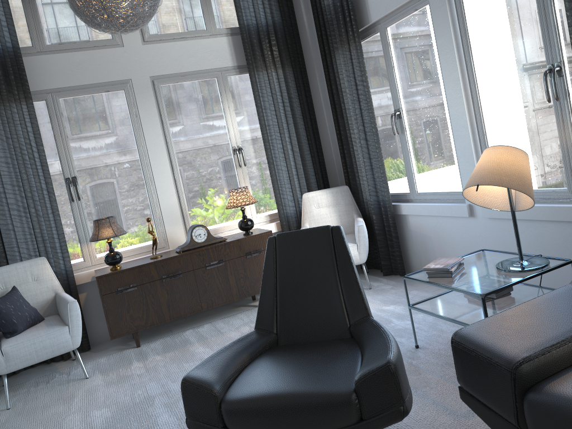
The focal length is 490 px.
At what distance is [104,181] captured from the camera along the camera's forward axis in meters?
4.10

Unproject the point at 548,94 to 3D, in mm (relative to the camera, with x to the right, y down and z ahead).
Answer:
(1399, -535, 2635)

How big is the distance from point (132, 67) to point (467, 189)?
298 cm

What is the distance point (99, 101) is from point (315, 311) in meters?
2.81

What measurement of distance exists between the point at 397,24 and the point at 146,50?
2.09m

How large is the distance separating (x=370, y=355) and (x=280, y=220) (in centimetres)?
279

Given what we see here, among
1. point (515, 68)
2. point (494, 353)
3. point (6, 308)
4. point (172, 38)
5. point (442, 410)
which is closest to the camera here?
point (494, 353)

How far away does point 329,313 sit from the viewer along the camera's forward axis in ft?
7.28

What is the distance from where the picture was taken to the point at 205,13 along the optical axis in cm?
441

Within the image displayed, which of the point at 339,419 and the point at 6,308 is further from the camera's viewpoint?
the point at 6,308

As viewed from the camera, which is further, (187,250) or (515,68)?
(187,250)

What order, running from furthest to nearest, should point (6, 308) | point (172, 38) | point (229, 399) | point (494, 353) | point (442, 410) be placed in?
1. point (172, 38)
2. point (6, 308)
3. point (442, 410)
4. point (229, 399)
5. point (494, 353)

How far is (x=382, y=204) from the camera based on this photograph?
13.7ft

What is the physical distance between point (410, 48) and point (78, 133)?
271 centimetres

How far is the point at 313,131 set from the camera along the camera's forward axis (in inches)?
186

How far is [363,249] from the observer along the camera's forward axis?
156 inches

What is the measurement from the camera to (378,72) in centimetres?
411

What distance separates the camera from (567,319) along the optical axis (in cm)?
174

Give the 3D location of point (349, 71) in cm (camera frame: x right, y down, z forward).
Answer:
(53, -103, 415)

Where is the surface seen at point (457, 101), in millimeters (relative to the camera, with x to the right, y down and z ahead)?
(1137, -619, 3287)

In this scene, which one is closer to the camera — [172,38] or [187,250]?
[187,250]

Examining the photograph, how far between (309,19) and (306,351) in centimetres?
361

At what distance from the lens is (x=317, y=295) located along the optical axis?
7.40 ft
